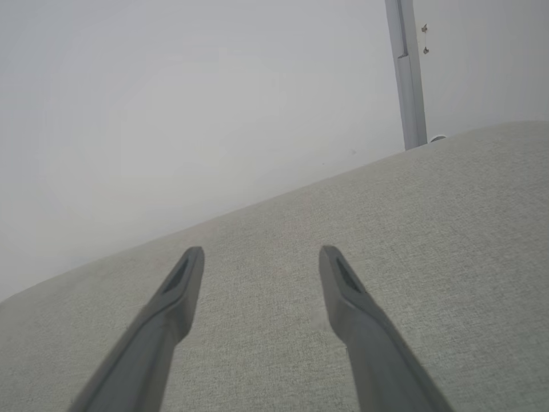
**I need to know which is nearer the camera, point (375, 367) or point (292, 16).**
Pretty sure it's point (375, 367).

**Which of these is closer to the viewer: point (37, 111) or point (98, 319)?**
Point (98, 319) is the nearer one.

**Along the viewing direction, how far away is point (493, 293)?**
Its depth is about 20.4 cm.

**Point (313, 293) to point (292, 16), how far?**
It's about 44.5 cm.

